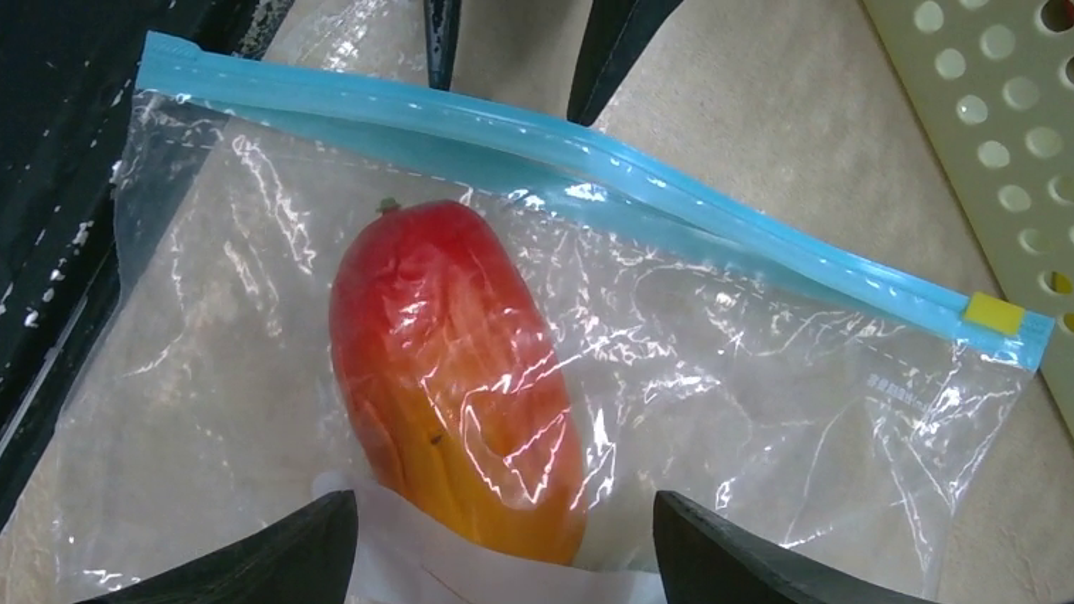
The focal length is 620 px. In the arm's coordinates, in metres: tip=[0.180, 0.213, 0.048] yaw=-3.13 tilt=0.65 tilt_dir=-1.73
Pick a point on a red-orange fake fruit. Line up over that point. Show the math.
Red-orange fake fruit: pixel (448, 369)
Spot straight below the gripper: (504, 499)
Offset right in the image ≈ -0.013 m
Offset up in the image ≈ 0.032 m
Image right, in the arm's axes = (cos(yaw), sin(yaw)) = (cos(-3.13), sin(-3.13)) = (-1.000, -0.012)
Image up, in the arm's axes = (-sin(yaw), cos(yaw)) = (0.012, -1.000)
Move = offset right × image right + offset up × image up = -0.013 × (-1.000, -0.012) + 0.032 × (0.012, -1.000) = (0.013, -0.032) m
Target = tip + move = (0.180, 0.213) + (0.013, -0.032) = (0.193, 0.181) m
Distance to move = √(0.013² + (-0.032)²) = 0.035 m
Lined up before moving (within 0.02 m)? 0.035 ≥ 0.02, so no
